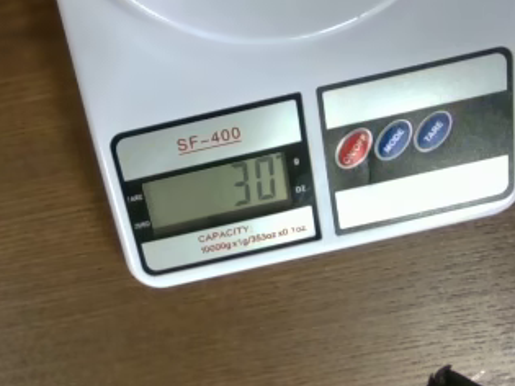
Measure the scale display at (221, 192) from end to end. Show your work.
Physical span ≈ 5.1 cm
Edge pixels: (149, 208), (286, 178)
Apparent span = sqrt((286 - 149)^2 + (208 - 178)^2) = 140 px
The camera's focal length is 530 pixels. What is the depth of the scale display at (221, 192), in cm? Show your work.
Depth = focal length * physical span / apparent span = 530 * 5.1 / 140 = 19.3 cm
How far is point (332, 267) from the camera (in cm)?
21.9
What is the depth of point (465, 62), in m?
0.182
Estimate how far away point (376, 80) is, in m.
0.183
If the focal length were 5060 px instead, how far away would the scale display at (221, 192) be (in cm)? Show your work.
Depth = focal length * physical span / apparent span = 5060 * 5.1 / 140 = 184.3 cm
